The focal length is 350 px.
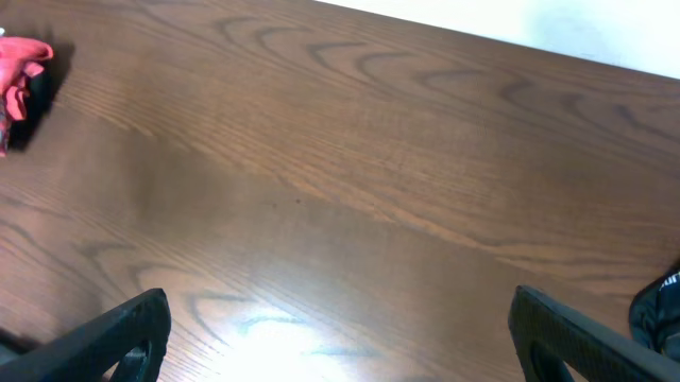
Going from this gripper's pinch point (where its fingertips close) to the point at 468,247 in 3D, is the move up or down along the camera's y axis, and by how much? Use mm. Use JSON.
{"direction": "down", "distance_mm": 49}

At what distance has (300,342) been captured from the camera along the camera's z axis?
0.49 meters

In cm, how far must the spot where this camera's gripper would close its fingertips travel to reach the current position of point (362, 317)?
42.3

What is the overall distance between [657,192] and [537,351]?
22.22 inches

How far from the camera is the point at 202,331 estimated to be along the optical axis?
0.52 metres

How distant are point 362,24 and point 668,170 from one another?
1.696 feet

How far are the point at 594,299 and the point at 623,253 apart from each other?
7.7cm

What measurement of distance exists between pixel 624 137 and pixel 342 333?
50.2 centimetres

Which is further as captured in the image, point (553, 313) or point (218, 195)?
point (218, 195)

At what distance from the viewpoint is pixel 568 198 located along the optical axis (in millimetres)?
491

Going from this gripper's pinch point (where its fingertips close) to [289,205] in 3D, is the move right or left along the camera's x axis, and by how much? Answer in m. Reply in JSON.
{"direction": "left", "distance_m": 0.074}

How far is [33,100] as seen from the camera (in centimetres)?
63.7

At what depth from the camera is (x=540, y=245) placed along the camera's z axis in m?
0.48

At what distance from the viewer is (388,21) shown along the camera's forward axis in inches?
24.01

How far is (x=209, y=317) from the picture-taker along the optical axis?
0.52 metres

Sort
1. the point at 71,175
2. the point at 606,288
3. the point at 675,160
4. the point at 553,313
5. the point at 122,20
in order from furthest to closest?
the point at 122,20 > the point at 71,175 > the point at 675,160 > the point at 606,288 > the point at 553,313

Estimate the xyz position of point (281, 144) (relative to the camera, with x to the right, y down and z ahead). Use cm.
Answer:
(-9.3, -7.4, 57.7)

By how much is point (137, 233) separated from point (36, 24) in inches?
21.60

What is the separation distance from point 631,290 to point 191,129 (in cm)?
70.6

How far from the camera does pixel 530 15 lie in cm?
50.5

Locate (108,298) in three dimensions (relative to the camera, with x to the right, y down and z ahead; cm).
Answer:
(-36.6, 17.6, 54.9)

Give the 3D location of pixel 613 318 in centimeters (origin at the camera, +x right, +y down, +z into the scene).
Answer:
(36.1, 16.9, 44.5)

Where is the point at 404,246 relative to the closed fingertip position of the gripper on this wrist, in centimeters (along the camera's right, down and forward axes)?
(10.0, 5.0, 41.2)

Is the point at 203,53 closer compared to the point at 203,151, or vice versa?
the point at 203,151

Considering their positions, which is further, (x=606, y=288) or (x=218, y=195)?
(x=218, y=195)

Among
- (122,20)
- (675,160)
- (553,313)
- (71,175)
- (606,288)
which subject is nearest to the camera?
(553,313)

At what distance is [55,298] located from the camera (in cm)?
56.1
